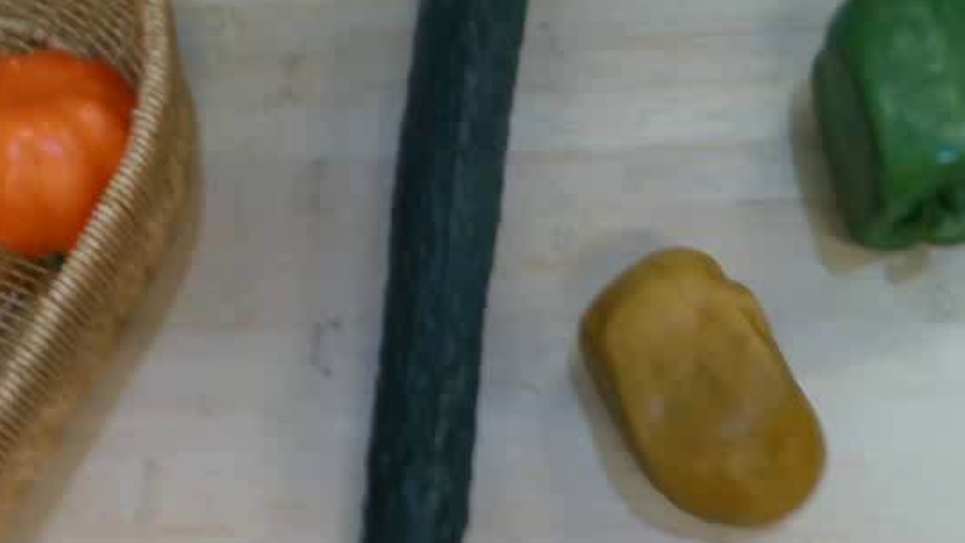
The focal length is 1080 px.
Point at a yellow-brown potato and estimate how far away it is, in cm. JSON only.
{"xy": [708, 386], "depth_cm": 33.0}
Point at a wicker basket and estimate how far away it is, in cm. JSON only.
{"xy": [18, 459], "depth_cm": 36.2}
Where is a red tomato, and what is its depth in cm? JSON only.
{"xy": [22, 146], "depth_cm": 35.7}
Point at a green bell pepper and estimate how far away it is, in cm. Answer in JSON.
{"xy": [930, 110], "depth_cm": 32.6}
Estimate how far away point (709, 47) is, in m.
0.415
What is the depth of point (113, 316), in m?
0.377
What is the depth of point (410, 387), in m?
0.351
